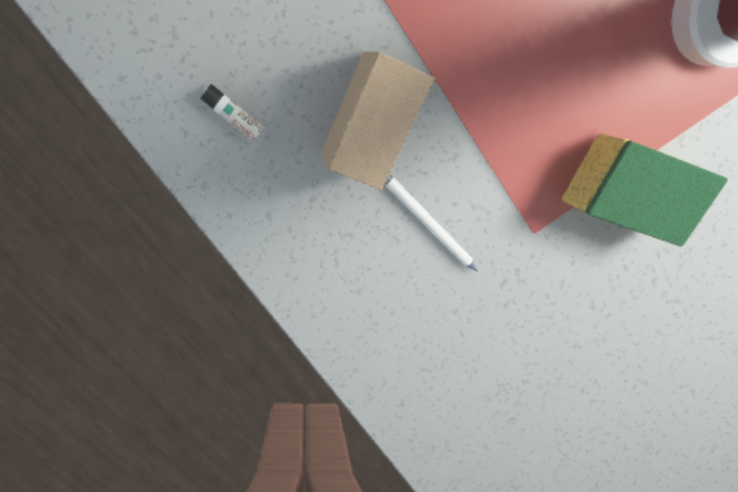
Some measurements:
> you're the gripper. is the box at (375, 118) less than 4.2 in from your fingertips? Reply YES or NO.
NO
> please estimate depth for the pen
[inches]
16.0
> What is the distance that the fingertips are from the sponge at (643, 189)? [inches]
14.6
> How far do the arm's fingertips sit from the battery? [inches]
11.1
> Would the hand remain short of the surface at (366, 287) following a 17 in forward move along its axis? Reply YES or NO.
NO
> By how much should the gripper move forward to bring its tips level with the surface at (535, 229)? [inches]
11.8
